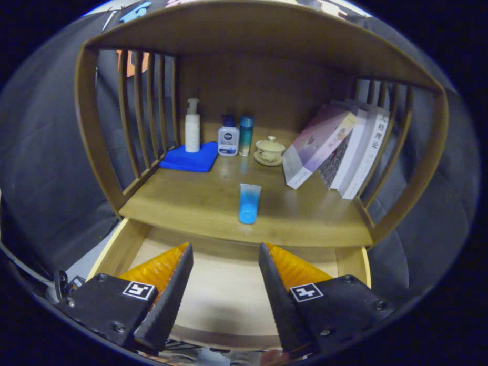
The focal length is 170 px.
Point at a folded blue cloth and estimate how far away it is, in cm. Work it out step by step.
Location: (190, 159)
Endpoints: (164, 157), (216, 157)
Span in pixels = 216 - 164 = 52 px
True span: about 14.2 cm
Depth = focal length * true span / span in pixels = 170 * 14.2 / 52 = 46.4 cm
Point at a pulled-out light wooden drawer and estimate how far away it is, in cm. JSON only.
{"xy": [226, 298], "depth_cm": 25.4}
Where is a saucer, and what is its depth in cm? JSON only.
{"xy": [270, 162], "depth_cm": 45.9}
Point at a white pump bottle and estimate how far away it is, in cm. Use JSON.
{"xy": [192, 126], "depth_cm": 45.3}
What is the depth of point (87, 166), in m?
0.818
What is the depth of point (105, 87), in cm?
63.9
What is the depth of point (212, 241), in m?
0.377
